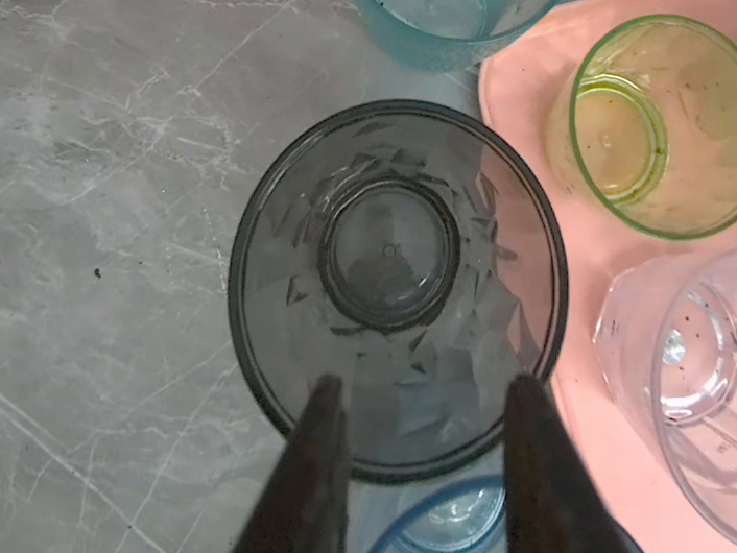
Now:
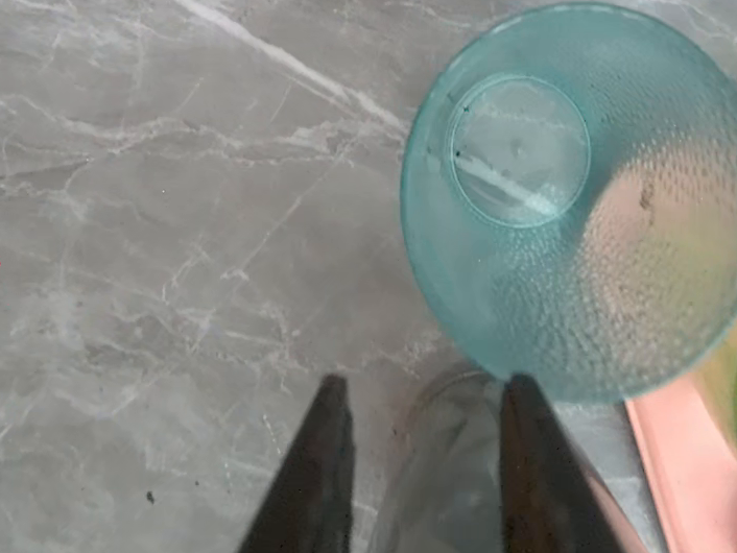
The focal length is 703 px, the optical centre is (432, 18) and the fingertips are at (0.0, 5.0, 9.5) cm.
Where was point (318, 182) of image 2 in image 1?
[267, 22]
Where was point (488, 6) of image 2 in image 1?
out of view
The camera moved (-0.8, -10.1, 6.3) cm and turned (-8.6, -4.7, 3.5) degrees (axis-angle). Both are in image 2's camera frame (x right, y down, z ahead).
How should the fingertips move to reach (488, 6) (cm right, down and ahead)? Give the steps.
Same point in image 1: out of view, so can't triangulate
Depth by eye ≈ 26.9 cm
Right of the camera = (x − centre x) × depth / focal length = (488 − 432) × 26.9 / 703 = 2.1 cm
Down from the camera = (y − centre y) × depth / focal length = (6 − 18) × 26.9 / 703 = -0.5 cm
From the fingertips = (right, down, depth) − fingertips = (2.1, -0.5, 26.9) − (0.0, 5.0, 9.5) = (2.1, -5.5, 17.4) cm
Would closing now pinch that exact spot? no
